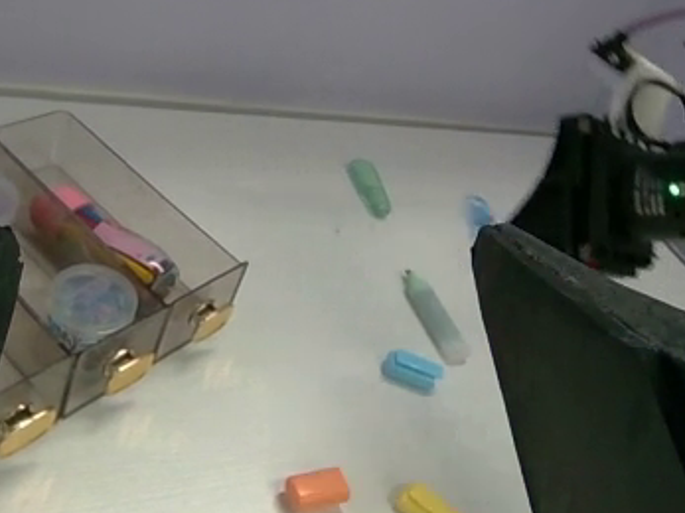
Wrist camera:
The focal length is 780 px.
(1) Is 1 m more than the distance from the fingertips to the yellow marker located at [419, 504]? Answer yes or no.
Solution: Yes.
